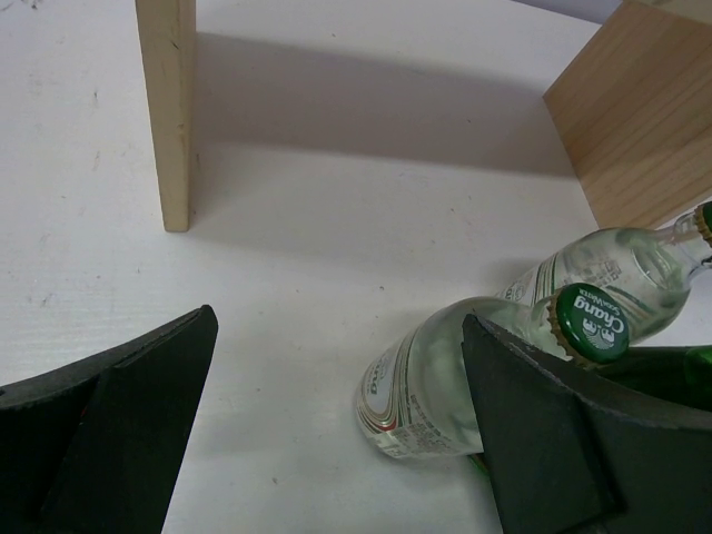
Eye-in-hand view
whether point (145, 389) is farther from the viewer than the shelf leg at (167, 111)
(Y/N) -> N.
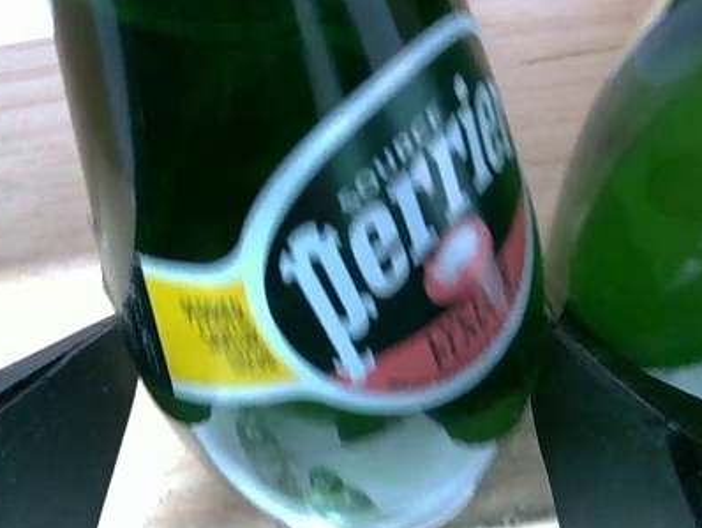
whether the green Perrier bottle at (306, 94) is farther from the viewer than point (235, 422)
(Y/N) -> N.
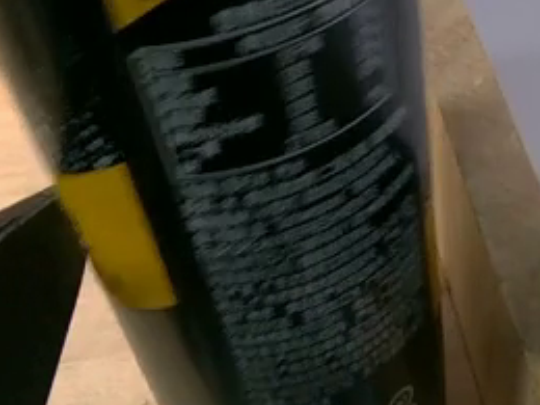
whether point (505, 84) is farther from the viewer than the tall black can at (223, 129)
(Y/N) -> Y.
